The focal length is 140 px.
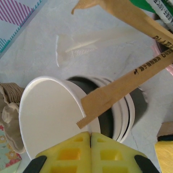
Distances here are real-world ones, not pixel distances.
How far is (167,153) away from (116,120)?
0.298 feet

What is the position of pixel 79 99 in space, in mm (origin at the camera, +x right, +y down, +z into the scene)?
(-5, 8, 93)

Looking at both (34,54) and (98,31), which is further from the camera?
(34,54)

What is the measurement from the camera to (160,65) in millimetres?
119

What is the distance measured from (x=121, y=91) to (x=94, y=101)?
0.02m

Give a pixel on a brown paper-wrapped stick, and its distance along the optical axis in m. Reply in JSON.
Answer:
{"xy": [126, 84], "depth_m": 0.098}

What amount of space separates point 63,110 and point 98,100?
8.6cm

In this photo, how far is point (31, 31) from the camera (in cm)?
42.9

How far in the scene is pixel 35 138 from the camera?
14.7 centimetres

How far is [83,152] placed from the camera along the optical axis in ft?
0.22

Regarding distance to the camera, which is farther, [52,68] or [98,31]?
[52,68]

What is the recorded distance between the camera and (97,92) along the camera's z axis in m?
0.09

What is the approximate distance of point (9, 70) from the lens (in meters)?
0.52

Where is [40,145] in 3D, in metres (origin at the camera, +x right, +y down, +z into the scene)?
(-0.048, 0.062, 0.148)

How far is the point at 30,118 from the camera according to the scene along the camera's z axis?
0.480 ft

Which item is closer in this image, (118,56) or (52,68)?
(118,56)

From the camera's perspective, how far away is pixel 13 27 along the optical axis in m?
0.48

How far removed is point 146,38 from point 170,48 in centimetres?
13.3
